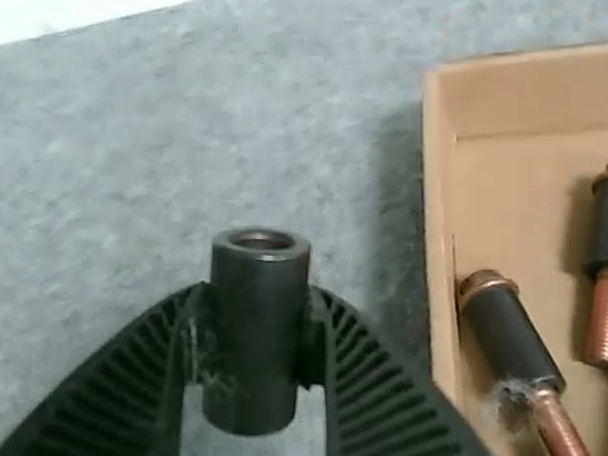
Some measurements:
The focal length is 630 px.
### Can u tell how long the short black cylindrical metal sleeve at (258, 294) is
41 millimetres

